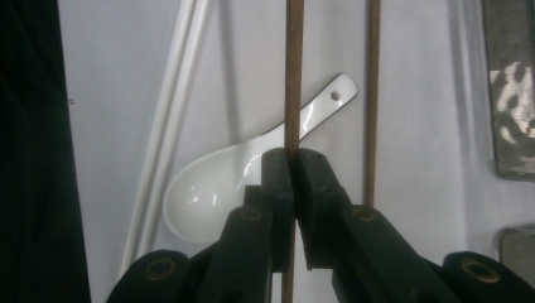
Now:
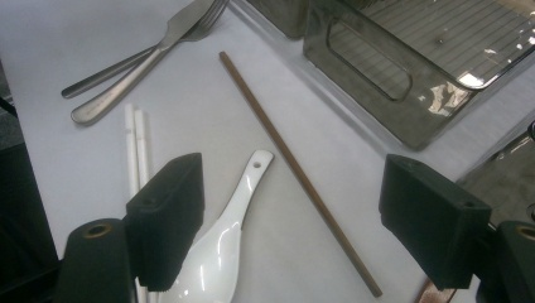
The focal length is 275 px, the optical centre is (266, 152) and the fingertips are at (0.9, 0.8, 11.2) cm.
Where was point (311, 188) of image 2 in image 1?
[373, 153]
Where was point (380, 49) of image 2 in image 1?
out of view
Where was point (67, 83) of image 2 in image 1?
out of view
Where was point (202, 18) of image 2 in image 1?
out of view
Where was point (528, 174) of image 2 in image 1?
out of view
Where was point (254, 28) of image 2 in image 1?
out of view
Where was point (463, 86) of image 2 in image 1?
out of view
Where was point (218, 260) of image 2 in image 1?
[239, 183]
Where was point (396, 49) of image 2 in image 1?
out of view
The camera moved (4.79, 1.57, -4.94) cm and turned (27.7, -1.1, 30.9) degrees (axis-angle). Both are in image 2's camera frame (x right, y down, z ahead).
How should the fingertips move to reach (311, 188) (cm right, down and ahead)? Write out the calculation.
Same point in image 1: (373, 153)
Lens distortion: small
With the camera's turn undone = (373, 153) rotated by (-27.7, 1.1, -30.9) degrees = (408, 225)
Shift in x = 408 − 311 = 97 px
Pixels from centre = 408 − 266 = 142 px
Depth = (focal length × move right − pixels from centre × move ahead) ÷ shift = (275 × 4.79 − 142 × (-4.94)) ÷ 97 = (1317.25 − (-701.48)) ÷ 97 = 2018.73 ÷ 97 = 20.8 cm
Right of the camera = (x − centre x) × depth ÷ focal length = (311 − 266) × 20.8 ÷ 275 = 3.4 cm
Down from the camera = (y − centre y) × depth ÷ focal length = (188 − 152) × 20.8 ÷ 275 = 2.7 cm
From the fingertips = (right, down, depth) − fingertips = (3.4, 2.7, 20.8) − (0.9, 0.8, 11.2) = (2.5, 1.9, 9.6) cm
Between the fingers? no
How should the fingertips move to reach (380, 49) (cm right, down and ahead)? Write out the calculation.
Same point in image 1: out of view, so can't triangulate
Estimated depth ≈ 19.4 cm
Right of the camera = (x − centre x) × depth ÷ focal length = (380 − 266) × 19.4 ÷ 275 = 8.0 cm
Down from the camera = (y − centre y) × depth ÷ focal length = (49 − 152) × 19.4 ÷ 275 = -7.3 cm
From the fingertips = (right, down, depth) − fingertips = (8.0, -7.3, 19.4) − (0.9, 0.8, 11.2) = (7.1, -8.1, 8.2) cm
Between the fingers? no
